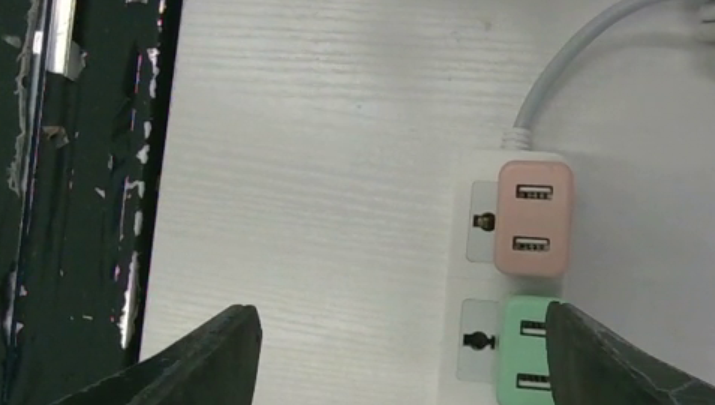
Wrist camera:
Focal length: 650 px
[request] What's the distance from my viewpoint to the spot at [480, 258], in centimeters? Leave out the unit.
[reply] 26
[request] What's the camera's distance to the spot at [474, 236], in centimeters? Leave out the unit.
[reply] 27
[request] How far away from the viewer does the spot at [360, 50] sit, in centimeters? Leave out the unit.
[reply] 31
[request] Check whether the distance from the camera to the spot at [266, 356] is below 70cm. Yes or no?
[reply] Yes
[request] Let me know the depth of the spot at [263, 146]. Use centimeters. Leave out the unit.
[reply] 32
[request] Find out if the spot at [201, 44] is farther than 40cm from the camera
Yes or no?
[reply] No
